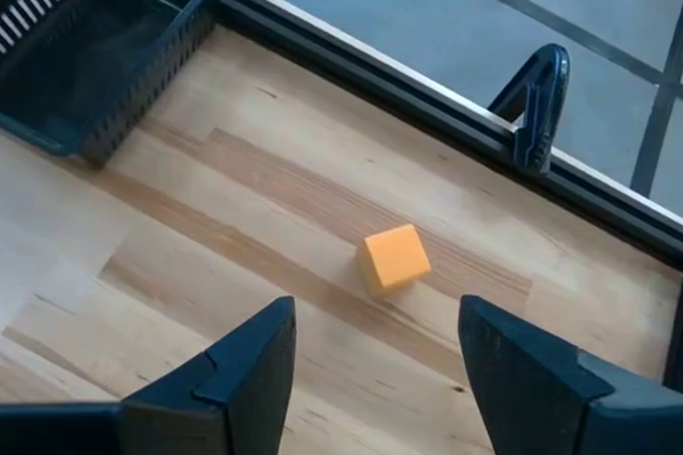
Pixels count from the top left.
Would a person facing the camera need to reach to their left to get the black slotted plastic bin at (60,67)?
Answer: No.
Does a leftward nudge carry the black slotted plastic bin at (60,67) away from the centre or toward the centre of the image?
Answer: Away from the centre.
